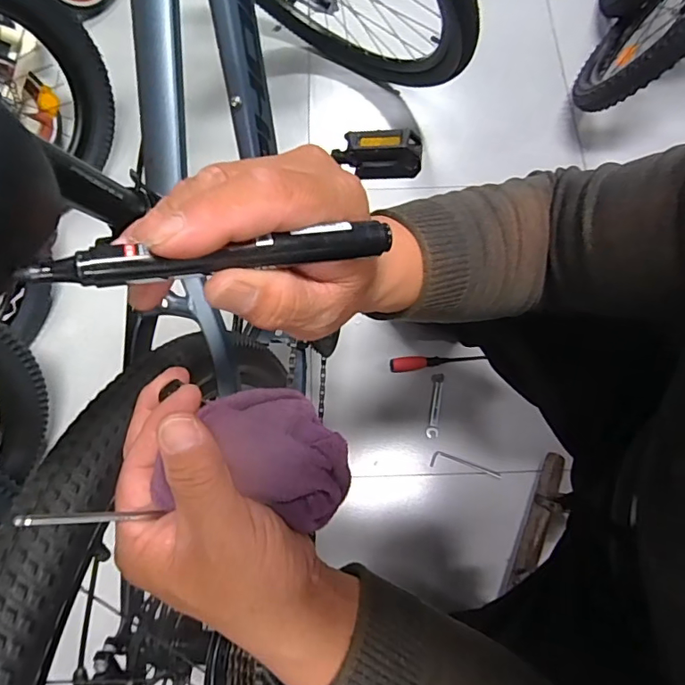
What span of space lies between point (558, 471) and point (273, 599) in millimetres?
747

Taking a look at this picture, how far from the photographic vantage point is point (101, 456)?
0.313 m

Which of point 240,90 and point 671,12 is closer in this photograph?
point 240,90

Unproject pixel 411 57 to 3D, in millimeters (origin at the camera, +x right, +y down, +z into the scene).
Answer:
(143, -590, 1044)

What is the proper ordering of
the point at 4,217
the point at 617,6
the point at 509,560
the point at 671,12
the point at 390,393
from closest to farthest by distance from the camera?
the point at 4,217, the point at 509,560, the point at 390,393, the point at 671,12, the point at 617,6

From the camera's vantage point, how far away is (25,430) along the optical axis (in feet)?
2.812

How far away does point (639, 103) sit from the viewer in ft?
3.709

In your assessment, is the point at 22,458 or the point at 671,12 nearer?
the point at 22,458

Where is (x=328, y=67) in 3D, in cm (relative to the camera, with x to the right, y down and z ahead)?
(-3.3, -66.6, 122.1)

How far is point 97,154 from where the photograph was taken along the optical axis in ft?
3.448

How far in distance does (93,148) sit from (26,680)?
1.047 metres

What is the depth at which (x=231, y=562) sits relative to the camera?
0.220 metres

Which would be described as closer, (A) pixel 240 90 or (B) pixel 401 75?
(A) pixel 240 90

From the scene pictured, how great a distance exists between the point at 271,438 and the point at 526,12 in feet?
4.700

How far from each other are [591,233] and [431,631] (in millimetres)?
277

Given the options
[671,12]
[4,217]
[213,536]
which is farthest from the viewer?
[671,12]

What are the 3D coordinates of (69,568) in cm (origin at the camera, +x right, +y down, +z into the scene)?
(-14.8, 12.3, 27.4)

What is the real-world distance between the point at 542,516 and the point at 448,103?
888mm

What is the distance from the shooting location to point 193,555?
0.222 meters

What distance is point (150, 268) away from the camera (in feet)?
0.597

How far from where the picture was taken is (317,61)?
122.1 cm

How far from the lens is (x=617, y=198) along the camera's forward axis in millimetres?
334

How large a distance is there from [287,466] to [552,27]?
1.423 meters
